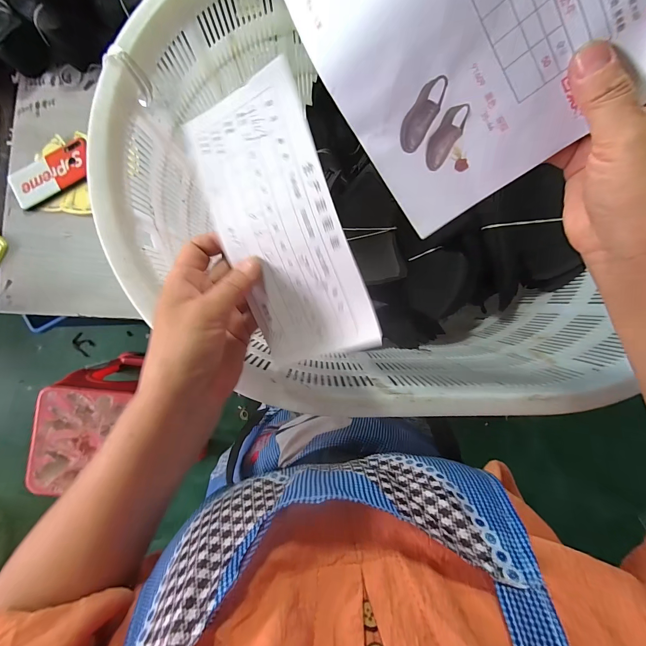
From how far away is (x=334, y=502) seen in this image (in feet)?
0.64

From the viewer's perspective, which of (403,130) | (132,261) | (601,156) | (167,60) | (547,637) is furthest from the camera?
(167,60)

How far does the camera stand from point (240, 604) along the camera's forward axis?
16.6cm

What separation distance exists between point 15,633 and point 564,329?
579mm

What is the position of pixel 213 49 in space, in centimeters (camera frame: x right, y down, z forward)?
(-12.6, -31.1, 35.1)

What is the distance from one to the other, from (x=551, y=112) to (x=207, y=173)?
23.4 centimetres

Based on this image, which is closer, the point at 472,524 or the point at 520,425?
the point at 472,524

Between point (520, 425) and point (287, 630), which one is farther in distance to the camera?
point (520, 425)

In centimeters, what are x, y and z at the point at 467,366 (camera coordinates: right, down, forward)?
(17.1, 5.1, 39.4)

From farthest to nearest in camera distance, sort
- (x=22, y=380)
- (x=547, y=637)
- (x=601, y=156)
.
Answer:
(x=22, y=380) > (x=601, y=156) > (x=547, y=637)

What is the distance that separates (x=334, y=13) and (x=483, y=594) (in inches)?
13.57

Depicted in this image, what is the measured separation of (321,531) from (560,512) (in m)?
1.76

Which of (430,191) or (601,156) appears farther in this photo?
(430,191)

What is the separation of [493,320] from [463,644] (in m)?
0.49

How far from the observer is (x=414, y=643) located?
15.5 cm

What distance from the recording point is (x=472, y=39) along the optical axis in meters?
0.18

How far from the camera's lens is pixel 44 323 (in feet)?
2.84

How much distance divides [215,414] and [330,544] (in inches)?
4.51

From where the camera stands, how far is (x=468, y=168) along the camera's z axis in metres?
0.22

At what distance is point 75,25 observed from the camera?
1.743 feet

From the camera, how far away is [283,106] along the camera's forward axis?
8.60 inches

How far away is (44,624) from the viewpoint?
19.9cm

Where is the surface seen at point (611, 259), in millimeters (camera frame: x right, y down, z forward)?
(172, -39, 200)
